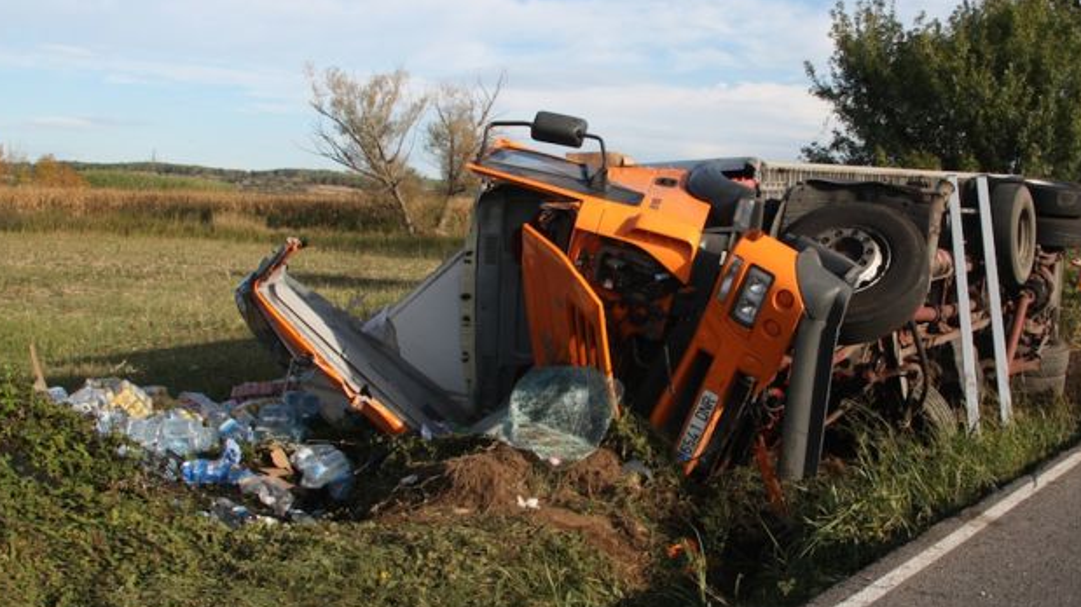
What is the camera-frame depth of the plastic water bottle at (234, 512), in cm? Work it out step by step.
Edge pixels: (211, 503), (251, 519)
Actual size across the view ≈ 22.3 cm
Apparent size = √((251 − 211)² + (519 − 503)²) = 43 px
Focal length ≈ 1200 px
Distance from the camera = focal length × actual size / apparent size = 1200 × 22.3 / 43 = 622.3 cm
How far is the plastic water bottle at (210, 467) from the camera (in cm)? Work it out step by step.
Edge pixels: (181, 480), (242, 450)
Actual size across the view ≈ 37.6 cm
Apparent size = √((242 − 181)² + (480 − 450)²) = 68 px
Distance from the camera = focal length × actual size / apparent size = 1200 × 37.6 / 68 = 663.5 cm
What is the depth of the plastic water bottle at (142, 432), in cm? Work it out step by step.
Edge pixels: (124, 432), (160, 432)
Actual size across the view ≈ 21.2 cm
Apparent size = 160 − 124 = 36 px
Distance from the camera = focal length × actual size / apparent size = 1200 × 21.2 / 36 = 706.7 cm
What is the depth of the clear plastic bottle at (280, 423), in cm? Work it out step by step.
Edge pixels: (257, 412), (306, 430)
Actual size across the view ≈ 32.8 cm
Apparent size = √((306 − 257)² + (430 − 412)²) = 52 px
Distance from the camera = focal length × actual size / apparent size = 1200 × 32.8 / 52 = 756.9 cm
